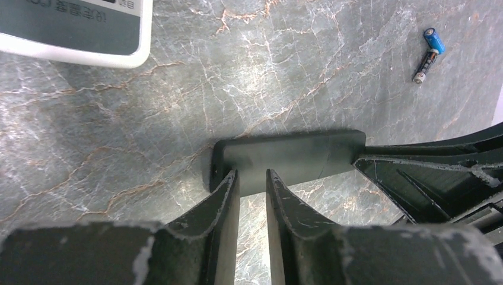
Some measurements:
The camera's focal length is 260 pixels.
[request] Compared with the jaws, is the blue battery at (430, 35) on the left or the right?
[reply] The answer is right.
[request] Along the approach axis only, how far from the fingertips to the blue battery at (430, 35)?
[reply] Roughly 176 mm ahead of the tips.
